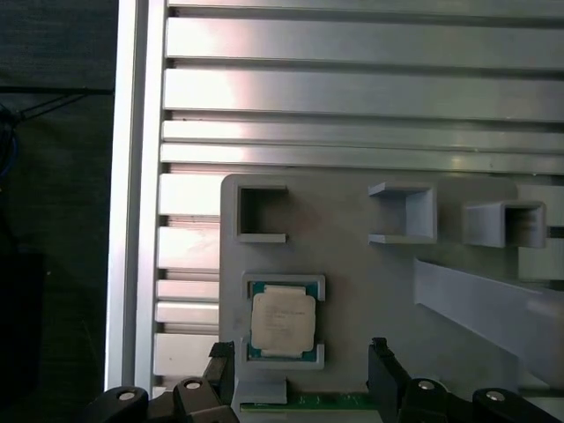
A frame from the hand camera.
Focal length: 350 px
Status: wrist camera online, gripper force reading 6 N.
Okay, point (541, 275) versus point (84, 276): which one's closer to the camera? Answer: Point (541, 275).
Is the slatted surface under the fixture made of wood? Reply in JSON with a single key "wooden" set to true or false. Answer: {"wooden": false}
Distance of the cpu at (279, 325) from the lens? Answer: 237mm.
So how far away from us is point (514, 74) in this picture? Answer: 265mm.
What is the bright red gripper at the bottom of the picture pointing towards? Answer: The gripper is black, not red.
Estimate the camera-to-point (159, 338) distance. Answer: 260mm.
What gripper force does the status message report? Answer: The reported gripper force is 6 N.
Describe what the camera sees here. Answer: A grey plastic fixture with several raised holders rests on a slatted silver metal surface. A computer processor sits in one of the holders, and the edge of a green circuit board shows near the bottom. Black gripper fingers reach in from the lower edge, and the area to the left is dark.
